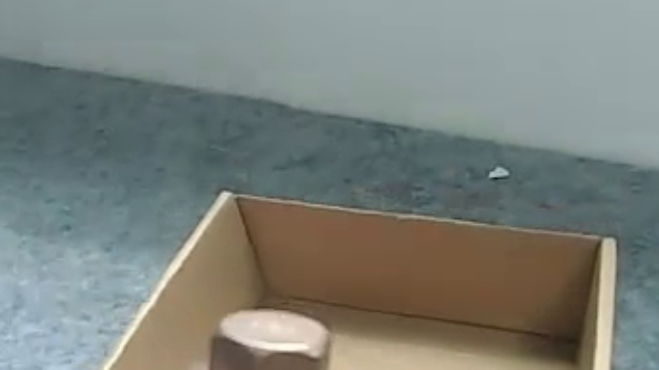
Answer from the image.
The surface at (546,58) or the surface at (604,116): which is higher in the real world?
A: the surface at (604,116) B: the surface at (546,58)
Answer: B
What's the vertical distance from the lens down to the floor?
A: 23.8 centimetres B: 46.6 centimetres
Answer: A
